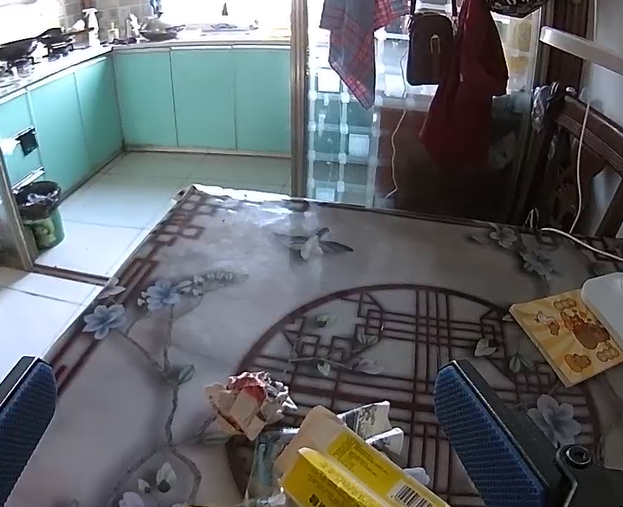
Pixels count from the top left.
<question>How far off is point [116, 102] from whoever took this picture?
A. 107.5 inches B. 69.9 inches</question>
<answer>A.</answer>
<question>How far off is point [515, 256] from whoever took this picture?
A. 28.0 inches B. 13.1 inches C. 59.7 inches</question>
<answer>A.</answer>
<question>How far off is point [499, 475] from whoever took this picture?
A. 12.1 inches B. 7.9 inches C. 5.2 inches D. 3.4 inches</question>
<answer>D.</answer>
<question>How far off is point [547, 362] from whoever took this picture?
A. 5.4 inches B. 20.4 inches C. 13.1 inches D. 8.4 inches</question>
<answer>B.</answer>
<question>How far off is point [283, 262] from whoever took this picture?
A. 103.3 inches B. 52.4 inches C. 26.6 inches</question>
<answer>C.</answer>
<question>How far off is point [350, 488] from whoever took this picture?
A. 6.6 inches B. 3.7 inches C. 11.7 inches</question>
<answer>C.</answer>
